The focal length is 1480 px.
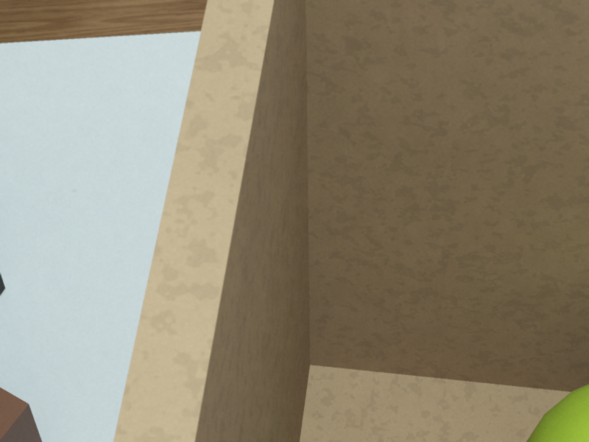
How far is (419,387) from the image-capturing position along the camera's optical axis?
0.467 metres

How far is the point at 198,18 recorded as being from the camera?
1405 mm

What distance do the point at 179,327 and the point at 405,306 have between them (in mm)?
213

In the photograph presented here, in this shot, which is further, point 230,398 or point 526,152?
point 526,152

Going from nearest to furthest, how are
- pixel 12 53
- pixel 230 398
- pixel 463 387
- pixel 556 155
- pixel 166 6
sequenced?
1. pixel 230 398
2. pixel 556 155
3. pixel 463 387
4. pixel 12 53
5. pixel 166 6

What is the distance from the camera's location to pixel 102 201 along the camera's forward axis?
0.513 meters

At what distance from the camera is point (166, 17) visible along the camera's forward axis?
4.616 feet

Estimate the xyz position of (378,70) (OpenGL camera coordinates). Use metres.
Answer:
(0.020, 0.036, -0.350)

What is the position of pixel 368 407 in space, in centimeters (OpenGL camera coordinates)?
(2.3, -5.8, -46.4)

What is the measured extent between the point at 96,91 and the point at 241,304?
29.2 cm

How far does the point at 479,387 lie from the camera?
0.467 metres

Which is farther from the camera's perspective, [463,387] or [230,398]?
[463,387]

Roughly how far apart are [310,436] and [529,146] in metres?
0.136

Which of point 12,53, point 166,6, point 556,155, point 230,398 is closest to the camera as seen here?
point 230,398

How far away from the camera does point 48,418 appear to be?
466 mm

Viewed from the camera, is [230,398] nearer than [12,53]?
Yes

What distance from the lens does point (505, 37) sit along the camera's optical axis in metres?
0.335

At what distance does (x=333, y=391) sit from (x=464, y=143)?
0.414ft

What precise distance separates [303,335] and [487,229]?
2.61 inches

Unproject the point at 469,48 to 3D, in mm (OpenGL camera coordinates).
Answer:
(40, 40, -340)

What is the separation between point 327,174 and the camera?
387mm

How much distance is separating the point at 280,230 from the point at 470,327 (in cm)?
13.3

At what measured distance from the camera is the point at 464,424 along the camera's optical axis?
0.460m
